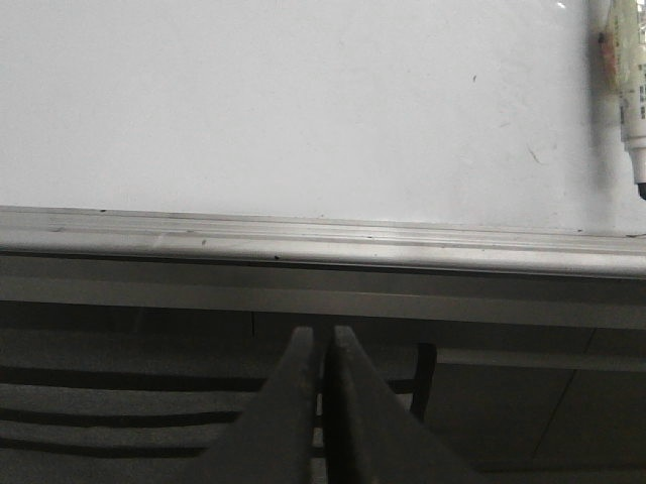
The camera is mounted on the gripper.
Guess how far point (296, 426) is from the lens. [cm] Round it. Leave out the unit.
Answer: 7
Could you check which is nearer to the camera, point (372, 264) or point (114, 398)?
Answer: point (372, 264)
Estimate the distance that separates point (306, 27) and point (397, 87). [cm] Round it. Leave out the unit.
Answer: 5
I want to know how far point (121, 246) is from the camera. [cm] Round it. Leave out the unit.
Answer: 23
